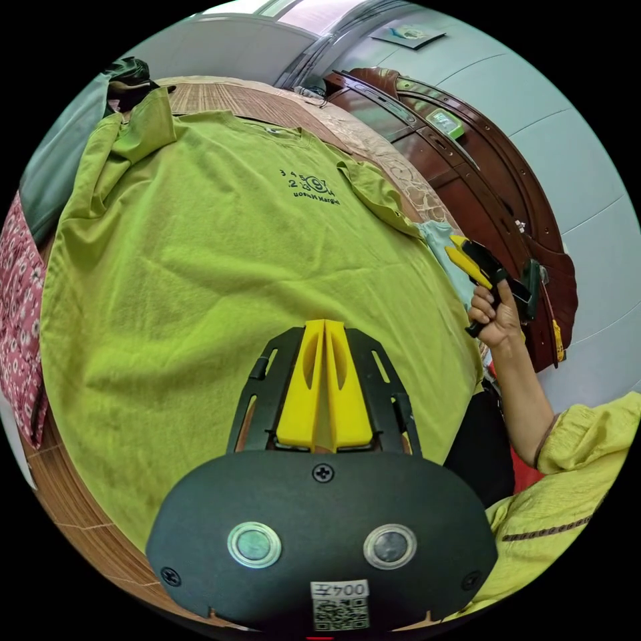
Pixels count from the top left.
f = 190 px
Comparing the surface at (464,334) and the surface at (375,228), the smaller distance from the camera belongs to the surface at (375,228).
